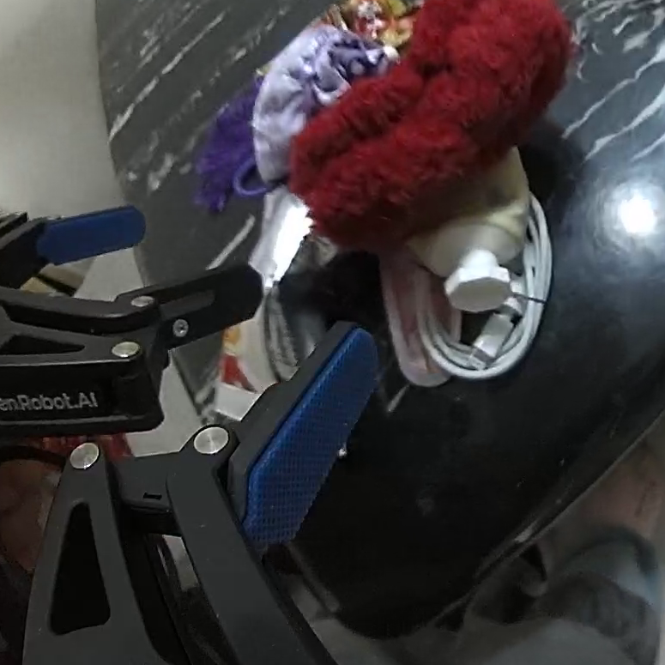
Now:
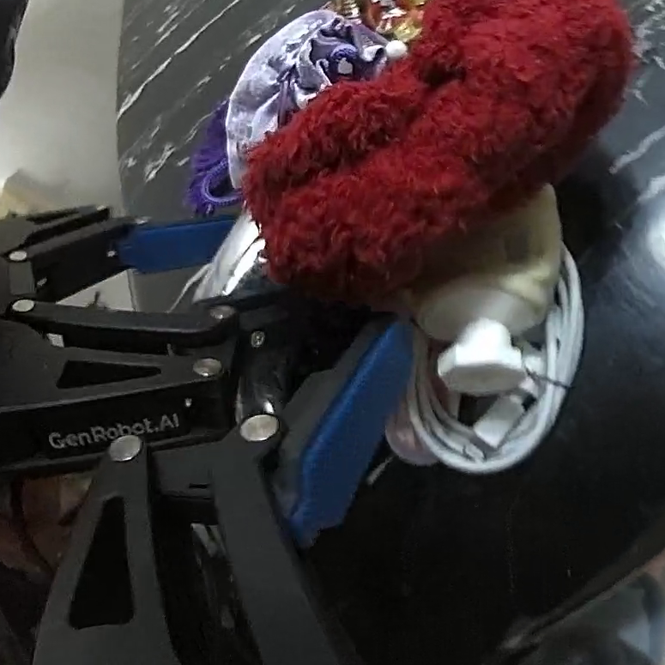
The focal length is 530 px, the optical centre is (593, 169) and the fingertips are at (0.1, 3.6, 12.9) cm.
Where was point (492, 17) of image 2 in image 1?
[466, 24]
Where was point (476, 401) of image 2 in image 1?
[475, 319]
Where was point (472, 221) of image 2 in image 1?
[466, 170]
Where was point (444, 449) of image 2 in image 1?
[452, 363]
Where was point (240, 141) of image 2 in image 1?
[270, 138]
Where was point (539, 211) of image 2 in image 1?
[508, 168]
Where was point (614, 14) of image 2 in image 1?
[555, 15]
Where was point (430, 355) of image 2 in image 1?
[435, 286]
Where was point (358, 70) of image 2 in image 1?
[367, 70]
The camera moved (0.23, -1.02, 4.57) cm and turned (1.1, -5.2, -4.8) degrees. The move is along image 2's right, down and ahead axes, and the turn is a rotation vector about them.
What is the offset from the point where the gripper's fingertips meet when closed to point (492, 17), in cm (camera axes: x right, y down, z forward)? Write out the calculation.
In image 1: (466, 24)
Lens distortion: small
Without the rotation = (466, 24) rotated by (-1.1, 5.2, 4.8) degrees = (528, 29)
Disparity in x = 528 - 492 = 36 px
Pixels from centre = 528 - 593 = -65 px
Depth = (focal length * move right - pixels from centre * move ahead) / disparity = (530 * 0.23 - (-65) * 4.57) / 36 = (121.9 - (-297.05)) / 36 = 418.95 / 36 = 11.6 cm
Right of the camera ≈ -2.3 cm
Down from the camera ≈ -3.5 cm
Offset = (right, down, depth) - fingertips = (-2.3, -3.5, 11.6) - (0.1, 3.6, 12.9) = (-2.4, -7.1, -1.3) cm
If I closed now, would that point be between the fingertips? no
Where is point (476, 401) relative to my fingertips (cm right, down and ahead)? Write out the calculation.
In image 1: (475, 319)
Lens distortion: too large to triangulate
Depth ≈ 14.4 cm
Right of the camera ≈ -3.5 cm
Down from the camera ≈ 6.9 cm
Offset = (right, down, depth) - fingertips = (-3.5, 6.9, 14.4) - (0.1, 3.6, 12.9) = (-3.6, 3.3, 1.5) cm
If I closed now, would that point be between the fingertips? no
